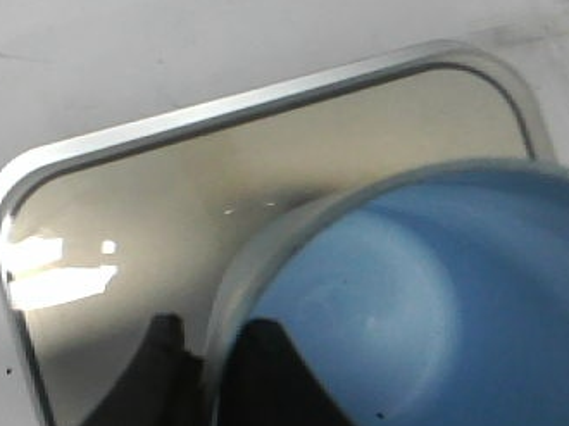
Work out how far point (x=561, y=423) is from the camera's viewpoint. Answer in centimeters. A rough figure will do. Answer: 16 centimeters
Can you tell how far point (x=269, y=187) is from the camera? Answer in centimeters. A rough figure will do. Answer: 20 centimeters
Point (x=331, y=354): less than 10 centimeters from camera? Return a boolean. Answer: False
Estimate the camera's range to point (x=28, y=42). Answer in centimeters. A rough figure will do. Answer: 23 centimeters
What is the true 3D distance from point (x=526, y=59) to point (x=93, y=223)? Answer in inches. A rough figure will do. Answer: 6 inches
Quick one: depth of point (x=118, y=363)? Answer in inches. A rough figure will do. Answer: 8 inches
